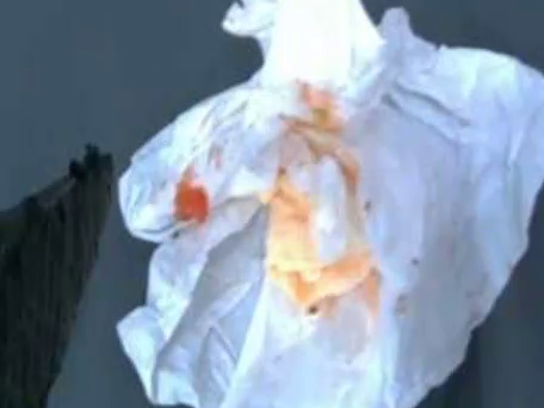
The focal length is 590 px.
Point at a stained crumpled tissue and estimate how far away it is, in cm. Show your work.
Pixel: (341, 248)
Endpoints: (133, 155), (488, 314)
Size in pixels = sqrt((488 - 133)^2 + (314 - 155)^2) = 389 px
Actual size: about 9.1 cm
Depth = focal length * actual size / size in pixels = 590 * 9.1 / 389 = 13.8 cm
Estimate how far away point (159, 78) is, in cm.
15.4
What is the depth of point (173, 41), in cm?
15.8
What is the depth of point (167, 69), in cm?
15.5
